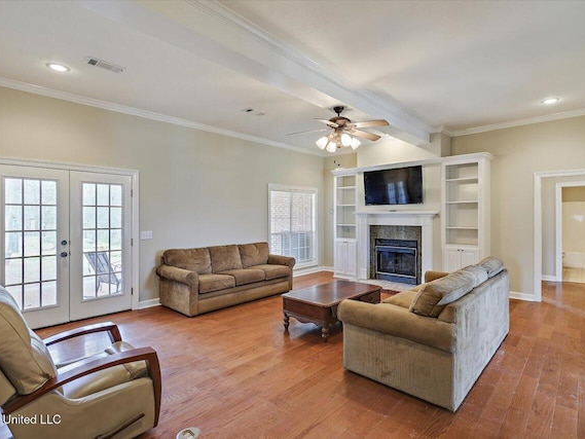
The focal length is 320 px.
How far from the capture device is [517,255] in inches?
210

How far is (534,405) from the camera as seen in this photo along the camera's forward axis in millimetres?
2406

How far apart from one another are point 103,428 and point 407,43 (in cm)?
373

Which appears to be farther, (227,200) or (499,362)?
(227,200)

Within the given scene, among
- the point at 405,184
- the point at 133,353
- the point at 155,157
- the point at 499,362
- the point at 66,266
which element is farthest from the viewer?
the point at 405,184

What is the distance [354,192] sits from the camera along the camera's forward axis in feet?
24.8

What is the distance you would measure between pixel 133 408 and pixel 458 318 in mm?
2270

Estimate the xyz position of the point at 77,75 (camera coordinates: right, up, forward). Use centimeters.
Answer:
(-244, 164, 372)

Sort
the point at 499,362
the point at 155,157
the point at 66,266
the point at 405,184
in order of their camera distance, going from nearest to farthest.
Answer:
the point at 499,362, the point at 66,266, the point at 155,157, the point at 405,184

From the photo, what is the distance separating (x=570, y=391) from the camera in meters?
2.58

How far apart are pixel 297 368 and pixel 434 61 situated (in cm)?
336

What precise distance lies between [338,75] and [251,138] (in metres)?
3.19

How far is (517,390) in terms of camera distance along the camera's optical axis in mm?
2615

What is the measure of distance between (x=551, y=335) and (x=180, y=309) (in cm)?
482

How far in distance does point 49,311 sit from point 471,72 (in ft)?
19.2

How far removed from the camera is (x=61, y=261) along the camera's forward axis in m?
4.31

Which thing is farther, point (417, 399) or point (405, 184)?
point (405, 184)

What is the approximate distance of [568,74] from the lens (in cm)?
356

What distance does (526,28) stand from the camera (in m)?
2.67

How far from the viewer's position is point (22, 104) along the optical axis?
13.1ft

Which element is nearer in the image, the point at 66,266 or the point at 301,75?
the point at 301,75

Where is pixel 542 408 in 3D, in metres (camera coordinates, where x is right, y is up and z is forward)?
(1.88, -1.43, 2.37)

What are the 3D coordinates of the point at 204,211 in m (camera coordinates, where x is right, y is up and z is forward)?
(-1.57, 0.15, 5.77)
